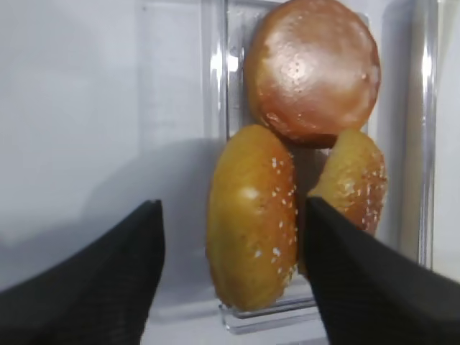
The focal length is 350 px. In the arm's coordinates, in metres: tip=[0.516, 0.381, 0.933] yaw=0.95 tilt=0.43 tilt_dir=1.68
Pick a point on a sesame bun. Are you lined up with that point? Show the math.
Sesame bun: pixel (252, 215)
Where the gripper would land: (215, 221)
Error right in the picture: about 0.015 m
Error up in the picture: about 0.002 m
Picture right, in the arm's axes = (cos(yaw), sin(yaw)) = (cos(0.95), sin(0.95)) = (0.582, 0.813)
Picture up, in the arm's axes = (-sin(yaw), cos(yaw)) = (-0.813, 0.582)
Move = error right * picture right + error up * picture up = 0.015 * (0.582, 0.813) + 0.002 * (-0.813, 0.582) = (0.007, 0.013) m
New position = tip + move = (0.516, 0.381) + (0.007, 0.013) = (0.523, 0.394) m
Distance to move = sqrt(0.007^2 + 0.013^2) = 0.015 m
Lined up (within 0.02 m)? 0.015 < 0.02, so yes
